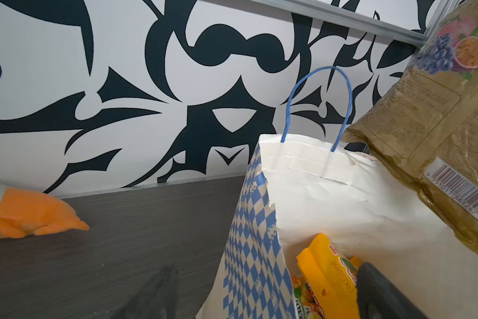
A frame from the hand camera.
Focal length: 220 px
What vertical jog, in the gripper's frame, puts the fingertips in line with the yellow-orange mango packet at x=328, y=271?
down: 188 mm
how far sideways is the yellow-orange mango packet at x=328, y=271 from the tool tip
right: 90 mm
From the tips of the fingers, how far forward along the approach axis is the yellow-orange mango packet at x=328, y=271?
about 141 mm
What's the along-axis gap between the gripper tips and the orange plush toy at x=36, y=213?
about 212 mm
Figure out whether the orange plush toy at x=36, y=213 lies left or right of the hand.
left
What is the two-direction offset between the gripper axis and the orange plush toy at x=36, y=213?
left: 357 mm and down: 150 mm
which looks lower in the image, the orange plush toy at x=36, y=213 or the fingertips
the fingertips
